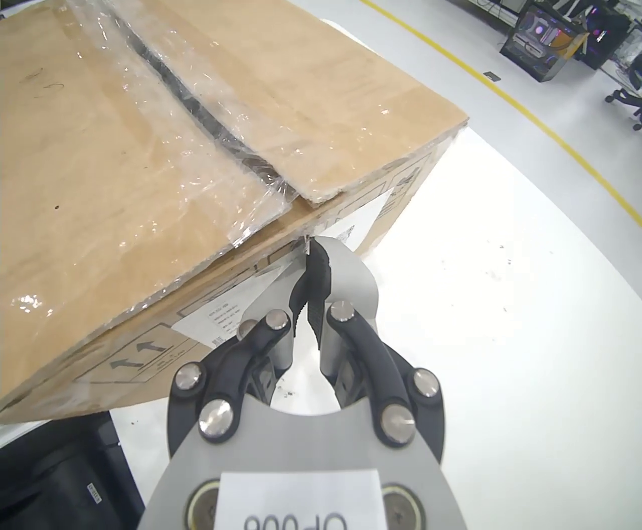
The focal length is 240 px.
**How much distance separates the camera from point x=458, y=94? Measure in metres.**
1.54

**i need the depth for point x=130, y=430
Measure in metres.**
0.19

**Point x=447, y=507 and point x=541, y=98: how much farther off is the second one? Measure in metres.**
1.64

